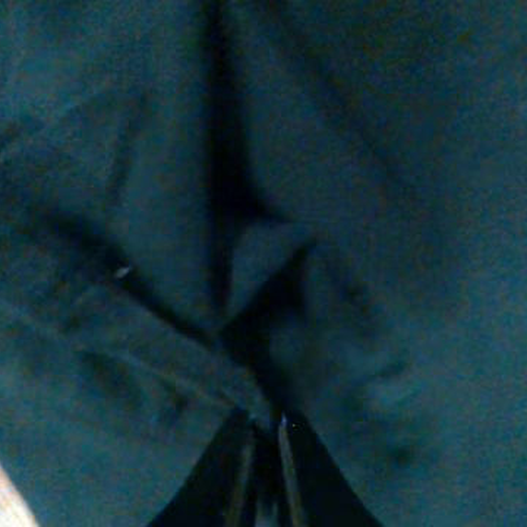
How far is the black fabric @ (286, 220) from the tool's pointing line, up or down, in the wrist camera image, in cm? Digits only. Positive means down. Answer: -3.0
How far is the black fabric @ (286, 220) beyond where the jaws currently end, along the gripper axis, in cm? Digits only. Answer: 4.4
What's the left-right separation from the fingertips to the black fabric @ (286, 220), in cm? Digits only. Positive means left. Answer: -0.5
